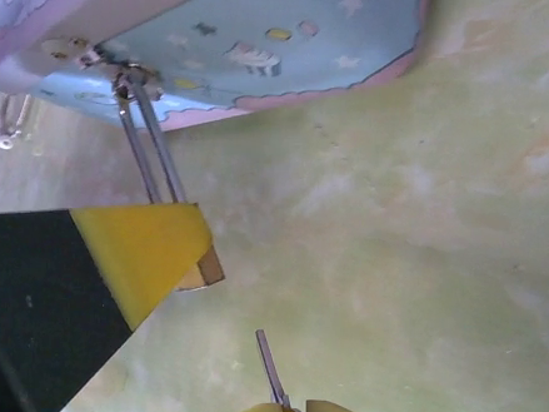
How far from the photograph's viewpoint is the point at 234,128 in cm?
21.0

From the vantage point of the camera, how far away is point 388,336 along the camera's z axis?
0.138 meters

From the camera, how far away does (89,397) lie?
0.893 feet

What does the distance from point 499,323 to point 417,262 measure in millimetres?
28

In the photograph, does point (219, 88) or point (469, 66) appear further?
point (219, 88)

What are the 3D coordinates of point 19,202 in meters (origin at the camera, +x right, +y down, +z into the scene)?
(-0.223, -0.003, 0.428)

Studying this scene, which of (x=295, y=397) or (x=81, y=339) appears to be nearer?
(x=81, y=339)

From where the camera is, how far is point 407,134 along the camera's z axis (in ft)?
0.478

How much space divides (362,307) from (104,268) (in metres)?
0.075

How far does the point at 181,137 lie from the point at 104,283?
0.425 feet

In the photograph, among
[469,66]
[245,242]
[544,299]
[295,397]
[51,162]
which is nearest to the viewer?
[544,299]

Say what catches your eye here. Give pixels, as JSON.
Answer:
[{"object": "key", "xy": [271, 370]}]

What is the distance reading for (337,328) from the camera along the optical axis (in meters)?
0.152

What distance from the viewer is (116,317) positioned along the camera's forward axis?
0.123 m

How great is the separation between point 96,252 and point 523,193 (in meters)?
0.107

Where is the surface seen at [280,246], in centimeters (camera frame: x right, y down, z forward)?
(0.2, 1.5, 17.7)

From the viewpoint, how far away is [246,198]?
19.6cm

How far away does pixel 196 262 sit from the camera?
0.155 metres
